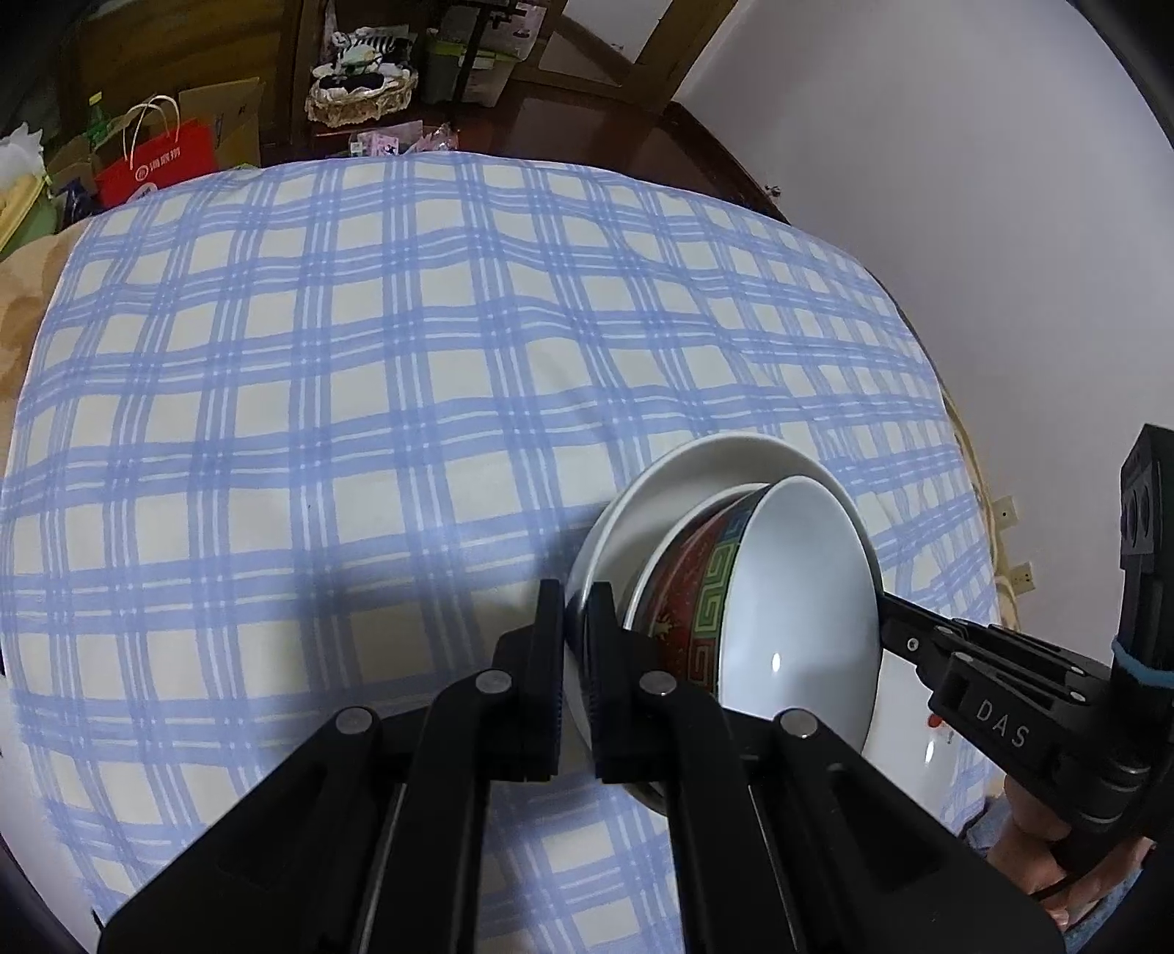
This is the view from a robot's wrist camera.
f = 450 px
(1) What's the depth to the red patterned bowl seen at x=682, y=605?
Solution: 11.1 cm
